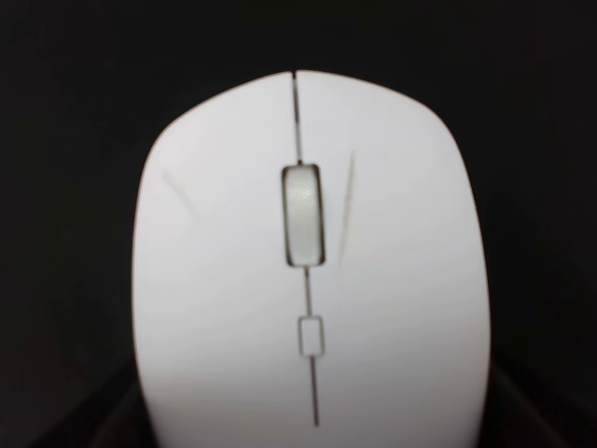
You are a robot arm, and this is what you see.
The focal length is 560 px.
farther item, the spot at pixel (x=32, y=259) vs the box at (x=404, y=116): not in this picture
estimated 3D distance, the mouse at (x=308, y=299) to the spot at pixel (x=520, y=406) (inches): 1.8
line length the spot at pixel (x=589, y=112) to the spot at pixel (x=169, y=330) (inches): 4.5
